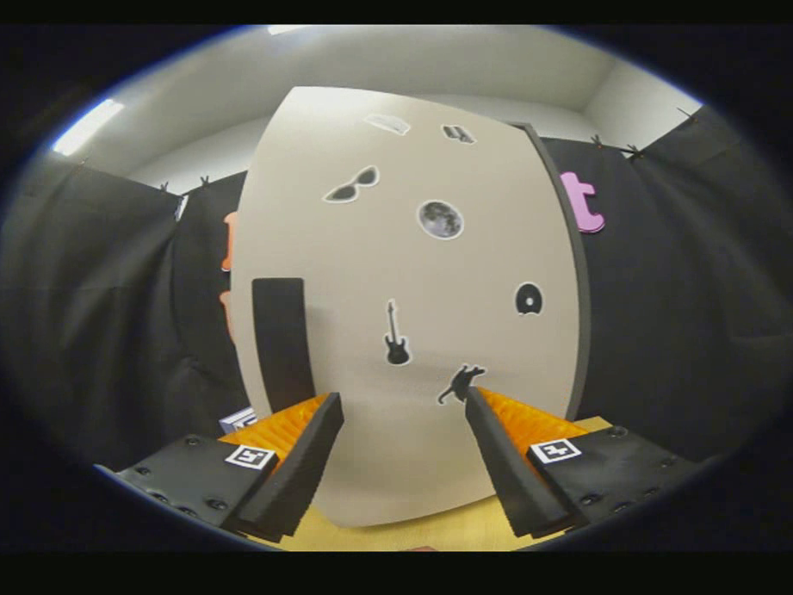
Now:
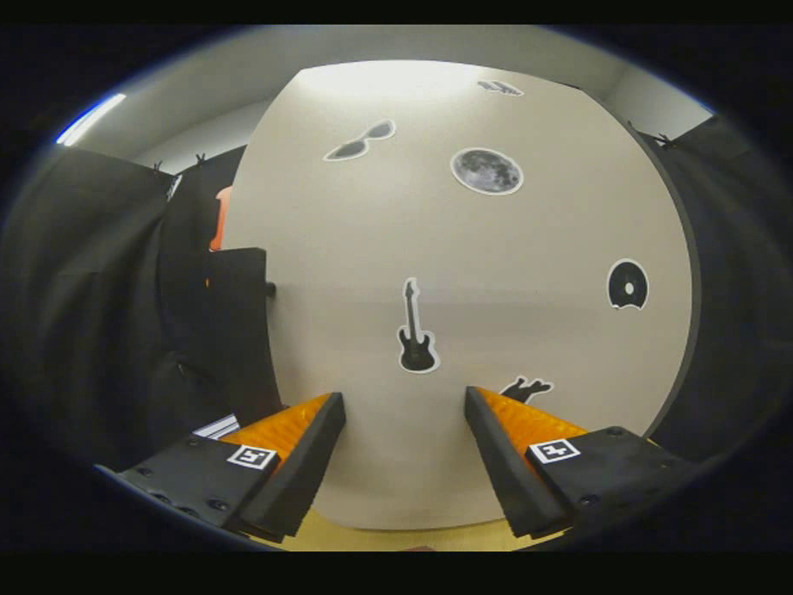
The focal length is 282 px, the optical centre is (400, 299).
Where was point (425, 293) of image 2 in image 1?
[401, 311]
